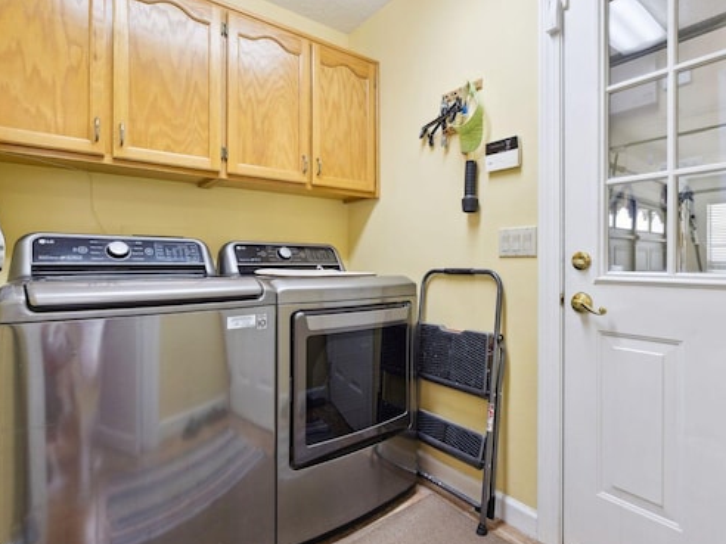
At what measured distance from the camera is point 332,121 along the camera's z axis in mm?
2097

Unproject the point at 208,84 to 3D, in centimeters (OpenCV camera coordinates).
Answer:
(-67, -82, 173)

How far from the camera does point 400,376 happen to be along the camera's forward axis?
1.80 metres

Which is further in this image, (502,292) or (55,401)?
(502,292)

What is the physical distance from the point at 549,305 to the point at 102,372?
1465 mm

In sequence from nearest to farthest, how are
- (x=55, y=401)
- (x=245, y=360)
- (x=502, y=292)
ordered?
(x=55, y=401) < (x=245, y=360) < (x=502, y=292)

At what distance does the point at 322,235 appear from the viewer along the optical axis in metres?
2.48

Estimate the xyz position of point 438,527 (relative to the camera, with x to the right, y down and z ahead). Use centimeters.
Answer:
(31, 102, 159)

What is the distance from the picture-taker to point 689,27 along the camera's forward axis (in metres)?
1.17

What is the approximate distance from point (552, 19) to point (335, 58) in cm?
111

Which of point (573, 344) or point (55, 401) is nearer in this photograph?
point (55, 401)

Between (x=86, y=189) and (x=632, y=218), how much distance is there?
2183 mm

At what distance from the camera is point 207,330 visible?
126 cm

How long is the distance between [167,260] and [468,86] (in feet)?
4.91

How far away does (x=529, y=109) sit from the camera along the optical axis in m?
1.53

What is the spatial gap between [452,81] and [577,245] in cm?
98

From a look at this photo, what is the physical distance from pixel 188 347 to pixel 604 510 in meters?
1.50

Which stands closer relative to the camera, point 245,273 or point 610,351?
point 610,351

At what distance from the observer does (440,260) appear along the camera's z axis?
1.92 m

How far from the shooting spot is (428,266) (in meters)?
1.98

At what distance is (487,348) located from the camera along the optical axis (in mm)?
1617

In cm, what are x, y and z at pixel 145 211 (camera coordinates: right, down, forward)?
(-103, -29, 190)

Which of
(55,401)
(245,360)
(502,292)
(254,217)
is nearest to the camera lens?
(55,401)
